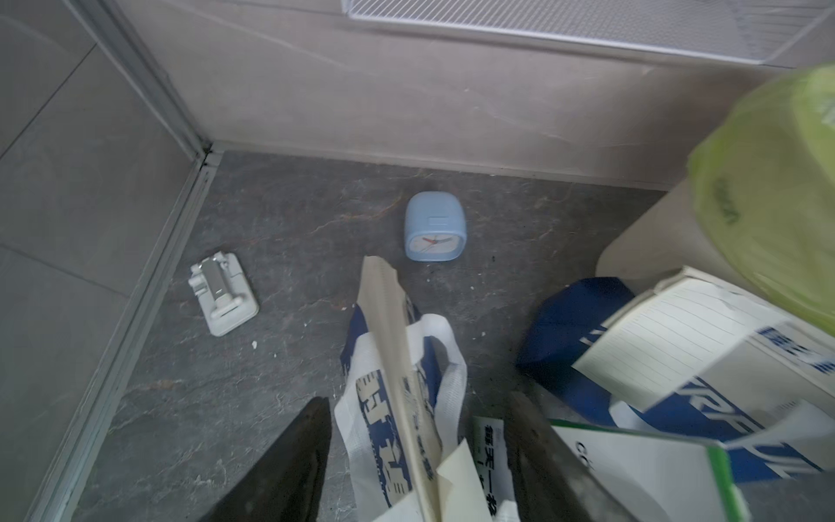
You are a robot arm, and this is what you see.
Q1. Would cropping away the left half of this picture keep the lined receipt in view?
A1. yes

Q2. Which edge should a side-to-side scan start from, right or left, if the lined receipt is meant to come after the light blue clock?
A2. left

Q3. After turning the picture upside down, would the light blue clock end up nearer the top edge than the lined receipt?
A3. no

